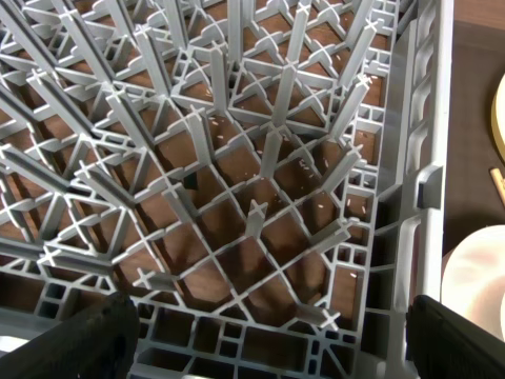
### Given the gripper's current pointing direction, how far ahead of the fingertips is the grey dish rack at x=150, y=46? I need it in metres. No need to be exact.
0.20 m

### If I wanted my jaws lined up with the grey dish rack, how far would I slide sideways? I need it in metres. No need to be exact.
0.09 m left

### Determine the vertical component, in the gripper camera image, of the grey dish rack's offset from the gripper's pointing line. I need it in metres. No need to be exact.
0.06 m up

